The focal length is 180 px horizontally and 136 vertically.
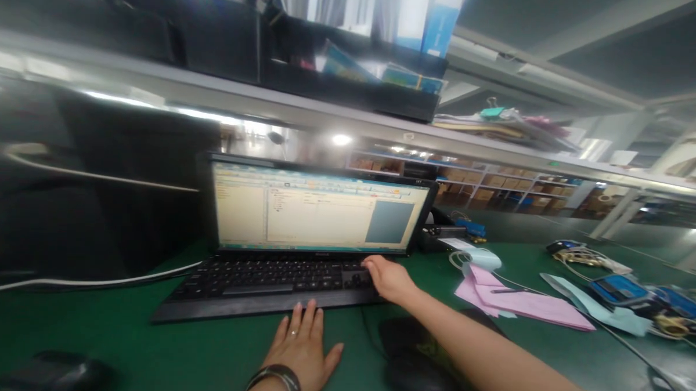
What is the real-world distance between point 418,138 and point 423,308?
0.387 meters

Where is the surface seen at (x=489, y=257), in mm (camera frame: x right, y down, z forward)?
(381, 223, 436)

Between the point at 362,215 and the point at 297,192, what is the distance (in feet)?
0.482

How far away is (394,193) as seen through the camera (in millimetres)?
389

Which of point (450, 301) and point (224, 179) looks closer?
point (224, 179)

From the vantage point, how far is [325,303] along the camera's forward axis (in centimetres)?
35.8

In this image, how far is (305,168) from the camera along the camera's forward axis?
1.198 feet

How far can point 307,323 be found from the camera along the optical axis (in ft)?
1.033

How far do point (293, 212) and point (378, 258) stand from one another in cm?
21.3

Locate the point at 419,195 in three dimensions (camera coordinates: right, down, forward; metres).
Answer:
(0.162, 0.000, 0.393)

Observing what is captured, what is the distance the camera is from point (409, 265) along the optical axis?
534 mm

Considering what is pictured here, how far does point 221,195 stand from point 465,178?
5.696 m

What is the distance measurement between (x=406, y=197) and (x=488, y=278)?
40.6cm

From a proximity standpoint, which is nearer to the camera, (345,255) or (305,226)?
(305,226)

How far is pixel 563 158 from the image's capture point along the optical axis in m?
0.369

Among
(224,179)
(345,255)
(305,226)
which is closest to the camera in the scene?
(224,179)

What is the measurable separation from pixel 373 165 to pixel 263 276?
4.160m

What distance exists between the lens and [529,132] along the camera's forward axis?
0.966ft

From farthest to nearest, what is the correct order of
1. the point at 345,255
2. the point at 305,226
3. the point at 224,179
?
1. the point at 345,255
2. the point at 305,226
3. the point at 224,179

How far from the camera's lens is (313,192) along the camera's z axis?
380mm

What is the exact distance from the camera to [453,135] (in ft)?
1.100

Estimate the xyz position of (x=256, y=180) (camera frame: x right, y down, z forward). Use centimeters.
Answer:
(-16.2, -3.4, 36.5)
